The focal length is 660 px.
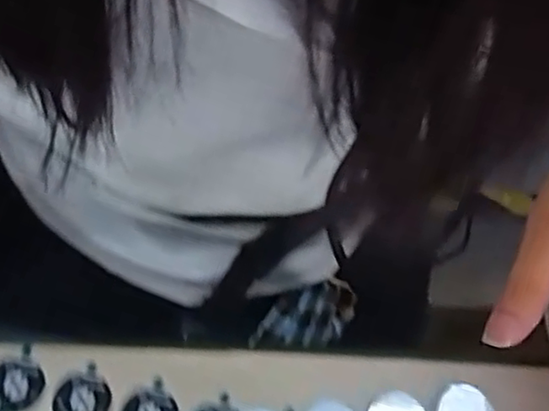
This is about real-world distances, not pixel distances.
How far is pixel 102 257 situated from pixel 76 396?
0.13 m

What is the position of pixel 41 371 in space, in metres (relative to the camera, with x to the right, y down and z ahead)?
(-0.099, 0.071, 0.274)

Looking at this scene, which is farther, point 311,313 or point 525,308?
point 311,313

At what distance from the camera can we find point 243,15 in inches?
7.00

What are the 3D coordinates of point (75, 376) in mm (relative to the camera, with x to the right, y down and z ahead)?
(-85, 73, 275)

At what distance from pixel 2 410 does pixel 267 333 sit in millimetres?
191

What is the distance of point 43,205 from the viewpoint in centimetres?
38.2

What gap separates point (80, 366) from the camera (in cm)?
27.7

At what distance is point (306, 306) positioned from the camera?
409 millimetres

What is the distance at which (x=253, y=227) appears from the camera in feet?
1.14

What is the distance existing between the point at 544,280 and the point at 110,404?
182mm

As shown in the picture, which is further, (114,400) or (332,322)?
(332,322)

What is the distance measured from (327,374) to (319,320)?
130 millimetres

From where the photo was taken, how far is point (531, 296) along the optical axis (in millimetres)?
266

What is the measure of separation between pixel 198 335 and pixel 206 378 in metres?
0.15

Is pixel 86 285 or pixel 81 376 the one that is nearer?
pixel 81 376

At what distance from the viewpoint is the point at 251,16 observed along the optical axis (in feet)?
0.59

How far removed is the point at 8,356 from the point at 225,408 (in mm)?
95

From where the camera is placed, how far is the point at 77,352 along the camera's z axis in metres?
0.28

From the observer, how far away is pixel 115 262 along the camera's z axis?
15.26 inches

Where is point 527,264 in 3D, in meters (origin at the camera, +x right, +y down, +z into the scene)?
(0.101, 0.024, 0.273)
